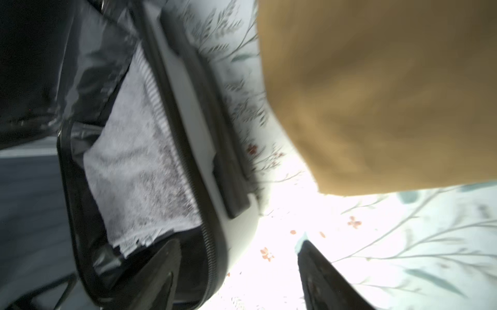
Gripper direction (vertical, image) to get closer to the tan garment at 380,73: up.
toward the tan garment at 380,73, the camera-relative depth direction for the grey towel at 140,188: closer
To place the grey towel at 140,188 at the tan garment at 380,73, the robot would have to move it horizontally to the right in the image.
